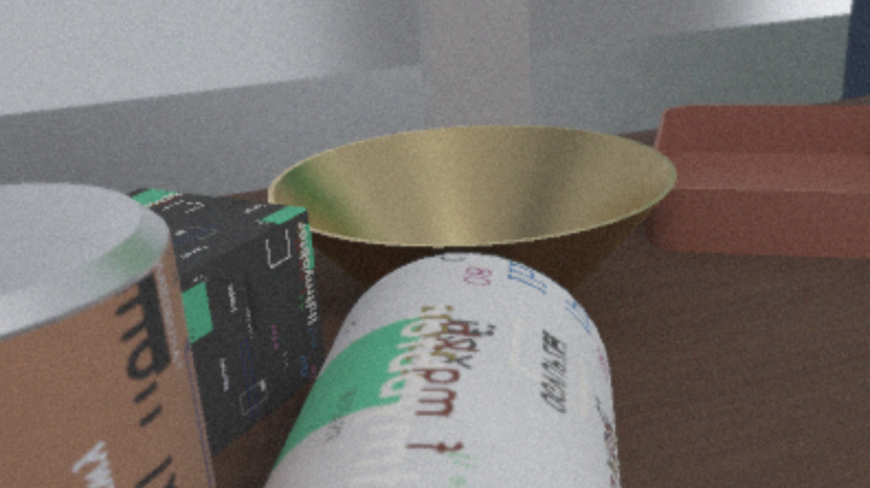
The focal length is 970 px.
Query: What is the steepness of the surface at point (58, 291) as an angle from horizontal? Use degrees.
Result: 44°
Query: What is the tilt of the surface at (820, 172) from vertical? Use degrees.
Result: 90°
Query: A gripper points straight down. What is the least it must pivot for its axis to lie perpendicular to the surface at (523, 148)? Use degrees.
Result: 51°
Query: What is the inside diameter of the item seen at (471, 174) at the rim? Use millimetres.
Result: 158 mm
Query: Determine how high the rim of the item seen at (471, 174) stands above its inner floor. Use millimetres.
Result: 46 mm
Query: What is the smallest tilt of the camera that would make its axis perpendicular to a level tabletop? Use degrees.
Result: 69°
